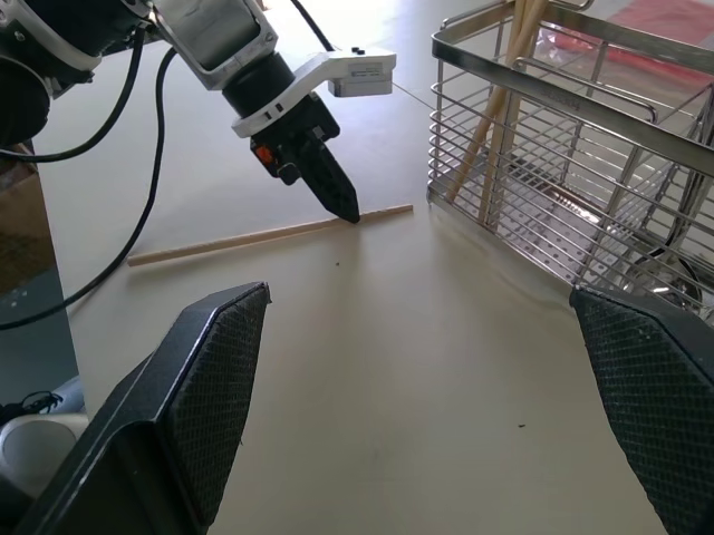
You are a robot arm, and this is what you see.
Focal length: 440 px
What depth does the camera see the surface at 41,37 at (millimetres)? 252 millimetres
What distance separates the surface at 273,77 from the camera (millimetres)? 283 millimetres
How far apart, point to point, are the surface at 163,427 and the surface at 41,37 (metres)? 0.29 metres
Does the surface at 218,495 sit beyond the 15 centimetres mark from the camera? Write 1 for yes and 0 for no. 0
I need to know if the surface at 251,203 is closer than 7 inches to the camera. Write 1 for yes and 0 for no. 0
